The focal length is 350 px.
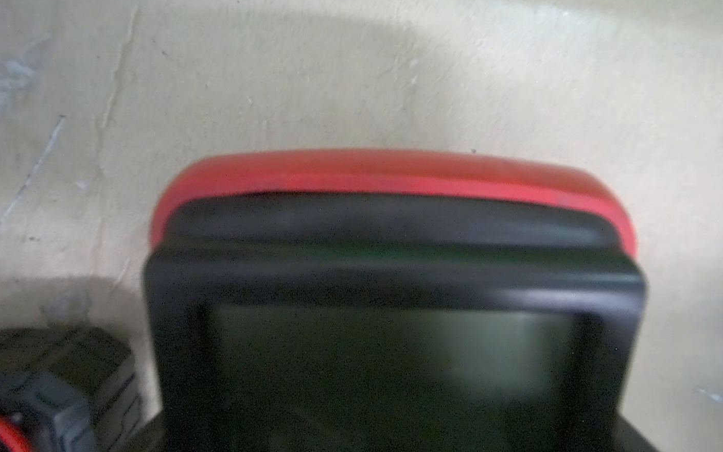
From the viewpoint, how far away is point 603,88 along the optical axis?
0.108m

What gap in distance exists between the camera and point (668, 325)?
0.132m

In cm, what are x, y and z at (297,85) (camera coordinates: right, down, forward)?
(-2.0, -4.1, 10.5)

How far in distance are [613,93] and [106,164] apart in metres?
0.165

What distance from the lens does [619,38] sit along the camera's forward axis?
0.105m

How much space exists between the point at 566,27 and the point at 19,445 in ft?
0.611

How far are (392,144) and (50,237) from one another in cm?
10.8

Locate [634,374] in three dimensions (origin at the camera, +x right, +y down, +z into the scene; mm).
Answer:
(110, 56, 137)

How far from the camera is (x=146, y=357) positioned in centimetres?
12.4

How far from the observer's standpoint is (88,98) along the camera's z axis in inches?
4.07

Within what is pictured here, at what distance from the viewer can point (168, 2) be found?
9.8 centimetres

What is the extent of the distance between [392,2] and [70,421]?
137 mm

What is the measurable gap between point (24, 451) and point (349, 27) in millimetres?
134

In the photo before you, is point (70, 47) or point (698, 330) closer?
point (70, 47)

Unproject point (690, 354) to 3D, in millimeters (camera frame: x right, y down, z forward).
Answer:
(135, 49, 136)

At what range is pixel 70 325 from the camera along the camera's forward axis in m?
0.120

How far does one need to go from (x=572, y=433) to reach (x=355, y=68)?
9.9 cm

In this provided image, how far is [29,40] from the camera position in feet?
0.325

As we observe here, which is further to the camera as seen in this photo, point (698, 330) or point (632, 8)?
point (698, 330)

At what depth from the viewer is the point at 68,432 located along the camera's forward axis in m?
0.098
